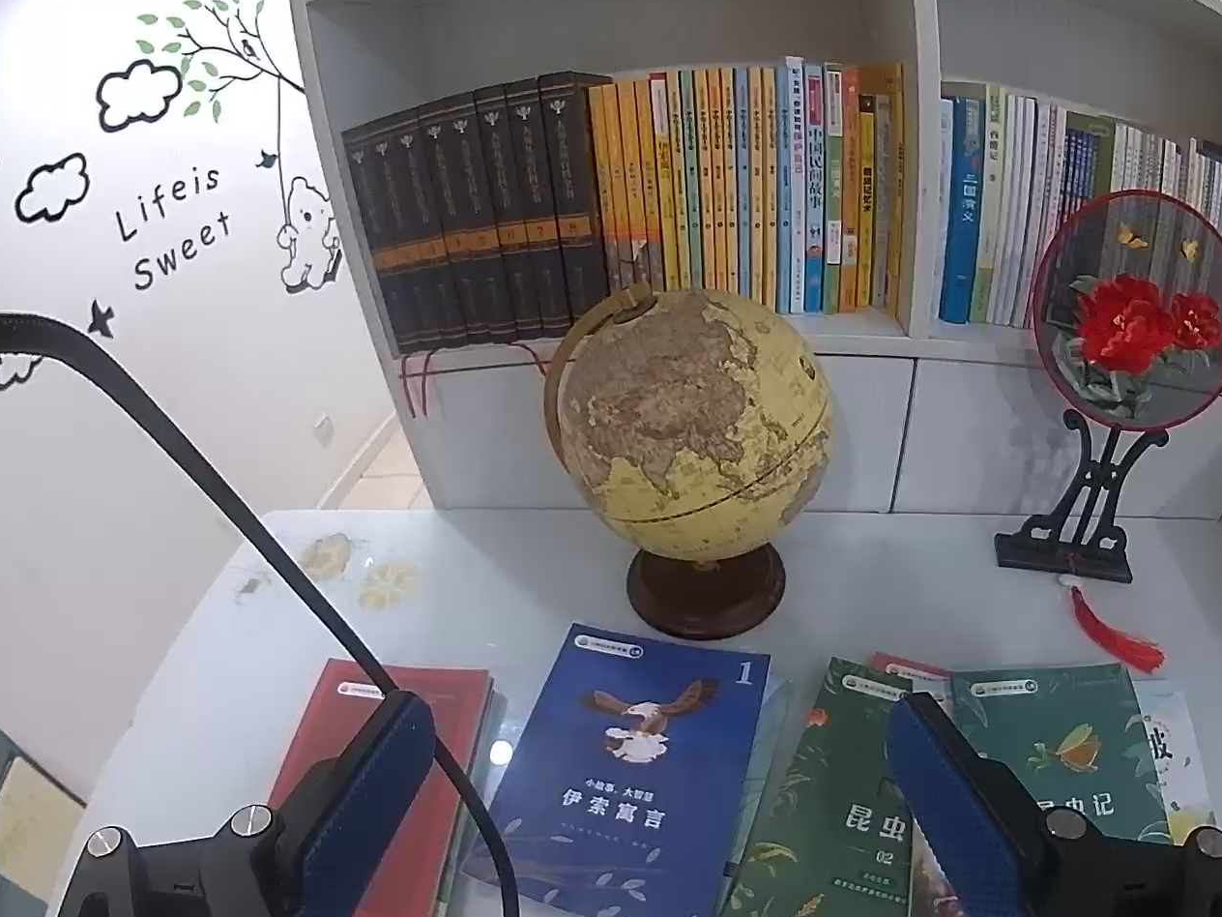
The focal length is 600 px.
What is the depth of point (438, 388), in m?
0.544
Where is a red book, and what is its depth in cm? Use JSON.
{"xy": [395, 915], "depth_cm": 30.1}
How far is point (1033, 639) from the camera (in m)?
0.434
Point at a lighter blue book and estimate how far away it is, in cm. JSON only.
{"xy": [615, 810], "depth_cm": 36.7}
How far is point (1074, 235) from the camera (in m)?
0.311
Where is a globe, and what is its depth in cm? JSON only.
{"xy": [690, 417], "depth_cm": 33.0}
